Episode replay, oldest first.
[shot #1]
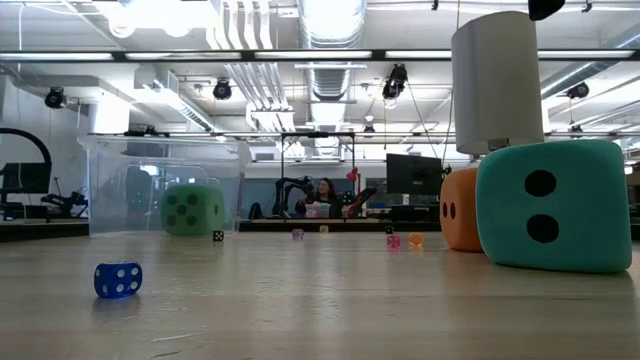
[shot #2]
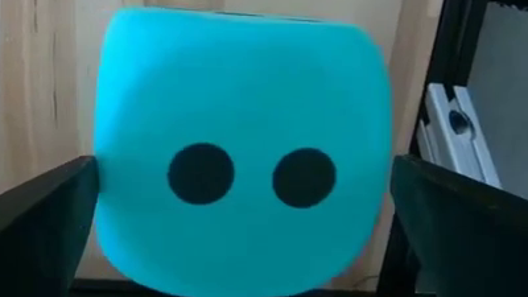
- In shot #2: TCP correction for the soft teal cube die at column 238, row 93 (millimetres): left: 3, up: 22
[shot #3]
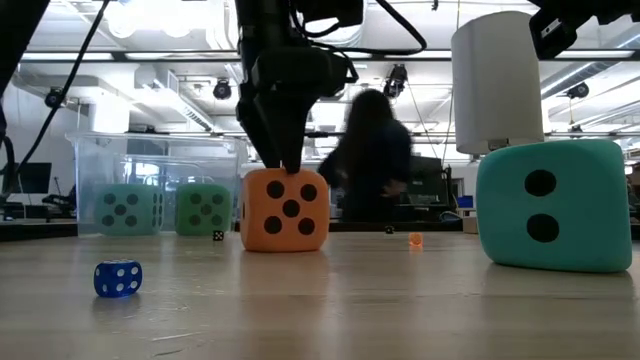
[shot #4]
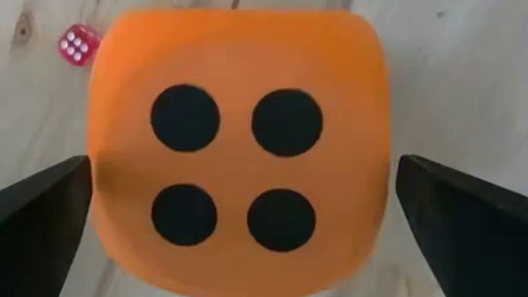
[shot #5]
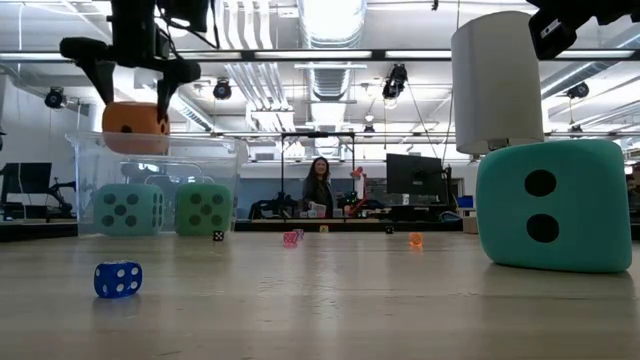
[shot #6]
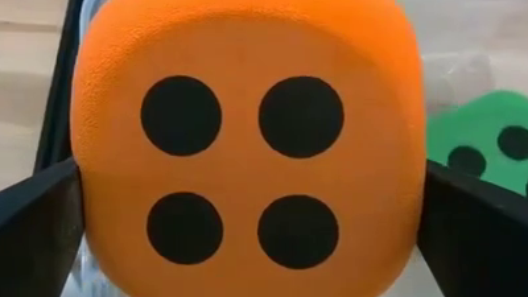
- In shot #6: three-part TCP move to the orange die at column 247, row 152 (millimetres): left: 2, up: 14, back: 17
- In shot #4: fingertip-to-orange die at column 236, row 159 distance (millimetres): 4
